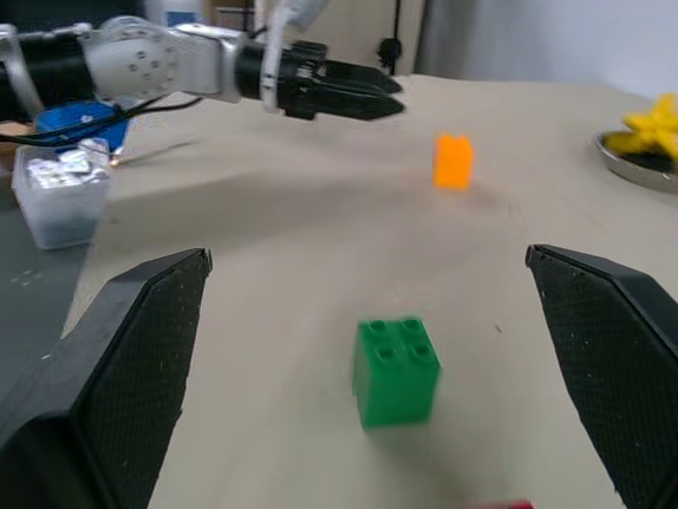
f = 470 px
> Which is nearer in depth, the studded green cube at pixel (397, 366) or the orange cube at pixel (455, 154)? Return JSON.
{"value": "studded green cube"}
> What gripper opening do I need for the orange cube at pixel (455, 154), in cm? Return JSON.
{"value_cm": 3.4}
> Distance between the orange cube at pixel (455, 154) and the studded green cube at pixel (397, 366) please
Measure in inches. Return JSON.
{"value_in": 10.3}
